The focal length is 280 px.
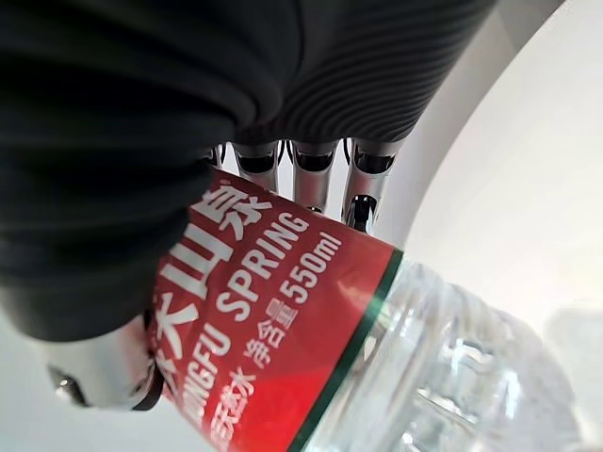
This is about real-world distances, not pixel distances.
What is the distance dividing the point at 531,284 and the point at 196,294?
0.299 meters

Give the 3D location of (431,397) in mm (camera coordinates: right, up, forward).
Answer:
(37, -43, 76)

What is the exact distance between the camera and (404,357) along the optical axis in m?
0.075

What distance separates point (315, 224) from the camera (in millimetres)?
86

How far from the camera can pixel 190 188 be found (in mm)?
59

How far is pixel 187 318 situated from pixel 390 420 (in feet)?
0.195

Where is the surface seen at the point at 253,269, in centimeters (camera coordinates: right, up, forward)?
(-1.1, -0.9, 7.7)

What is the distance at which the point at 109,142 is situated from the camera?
0.141 ft

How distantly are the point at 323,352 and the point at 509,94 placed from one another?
0.522 meters

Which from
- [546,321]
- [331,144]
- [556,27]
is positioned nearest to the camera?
[331,144]

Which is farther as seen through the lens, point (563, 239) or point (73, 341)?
point (563, 239)

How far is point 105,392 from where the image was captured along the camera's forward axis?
0.239 ft

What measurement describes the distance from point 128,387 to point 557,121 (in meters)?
0.422

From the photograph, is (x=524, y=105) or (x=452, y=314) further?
(x=524, y=105)

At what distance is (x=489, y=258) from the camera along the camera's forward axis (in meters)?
0.319

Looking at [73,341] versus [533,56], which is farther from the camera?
[533,56]

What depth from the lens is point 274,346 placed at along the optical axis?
71mm

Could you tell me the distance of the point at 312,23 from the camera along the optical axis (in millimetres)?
46

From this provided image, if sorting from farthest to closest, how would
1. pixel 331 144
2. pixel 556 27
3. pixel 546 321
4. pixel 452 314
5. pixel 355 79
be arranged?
pixel 556 27 > pixel 546 321 > pixel 331 144 > pixel 452 314 > pixel 355 79

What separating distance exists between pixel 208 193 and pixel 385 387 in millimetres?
74

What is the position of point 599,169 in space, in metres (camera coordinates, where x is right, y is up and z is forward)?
(0.253, 0.057, 0.231)

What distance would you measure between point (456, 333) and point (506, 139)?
41.4 cm

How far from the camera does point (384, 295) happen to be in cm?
7.7
